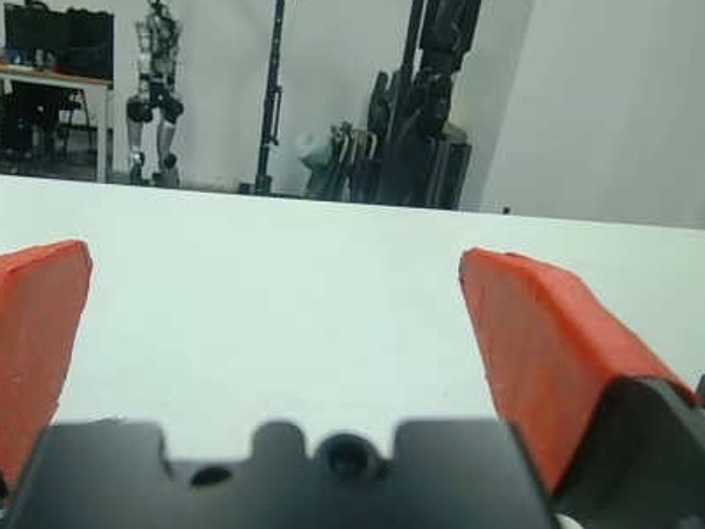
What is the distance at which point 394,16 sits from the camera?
2714mm

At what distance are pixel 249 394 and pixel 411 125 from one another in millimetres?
1568

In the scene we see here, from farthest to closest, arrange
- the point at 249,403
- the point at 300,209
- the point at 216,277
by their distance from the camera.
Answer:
the point at 300,209 → the point at 216,277 → the point at 249,403

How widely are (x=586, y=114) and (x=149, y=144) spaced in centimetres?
193.1

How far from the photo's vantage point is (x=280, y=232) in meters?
0.519

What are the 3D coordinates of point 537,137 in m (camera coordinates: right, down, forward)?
(0.736, -0.506, 2.299)

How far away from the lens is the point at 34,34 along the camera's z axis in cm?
305.9

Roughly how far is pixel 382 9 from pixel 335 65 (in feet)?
1.086

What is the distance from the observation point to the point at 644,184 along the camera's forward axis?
93.98 inches

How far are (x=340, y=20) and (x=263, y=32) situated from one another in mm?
380

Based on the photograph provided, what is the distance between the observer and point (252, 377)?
0.268m

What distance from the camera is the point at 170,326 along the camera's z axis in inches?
11.71

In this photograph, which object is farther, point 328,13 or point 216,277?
point 328,13

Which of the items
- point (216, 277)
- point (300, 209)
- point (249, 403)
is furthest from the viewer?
point (300, 209)

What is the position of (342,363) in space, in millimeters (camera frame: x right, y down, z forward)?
(-6, 57, 304)

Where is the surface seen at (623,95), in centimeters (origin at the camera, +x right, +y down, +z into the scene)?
(104.3, -65.1, 227.3)

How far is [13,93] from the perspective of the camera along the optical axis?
3.039 meters

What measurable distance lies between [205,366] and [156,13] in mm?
2536

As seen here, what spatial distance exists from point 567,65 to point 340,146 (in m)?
0.920

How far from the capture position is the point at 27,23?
3051mm

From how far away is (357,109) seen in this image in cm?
281.0

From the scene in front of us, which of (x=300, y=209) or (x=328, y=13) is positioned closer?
(x=300, y=209)

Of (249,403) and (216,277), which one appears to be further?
(216,277)
